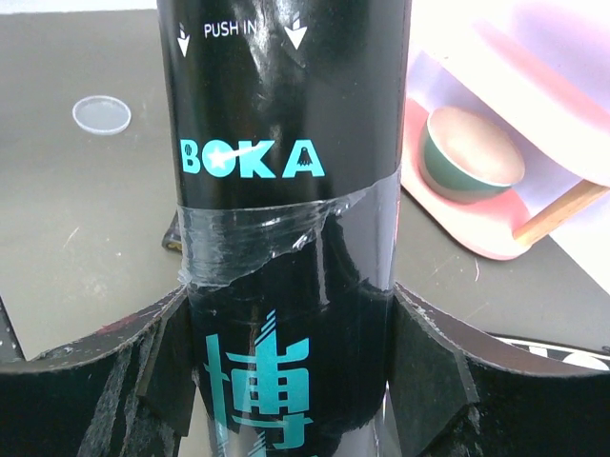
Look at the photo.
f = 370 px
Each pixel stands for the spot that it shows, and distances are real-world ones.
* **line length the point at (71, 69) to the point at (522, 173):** 63.4 cm
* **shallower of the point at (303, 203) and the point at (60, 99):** the point at (303, 203)
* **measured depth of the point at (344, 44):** 7.8 cm
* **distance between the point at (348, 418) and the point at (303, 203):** 6.6 cm
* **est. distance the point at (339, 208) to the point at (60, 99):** 52.3 cm
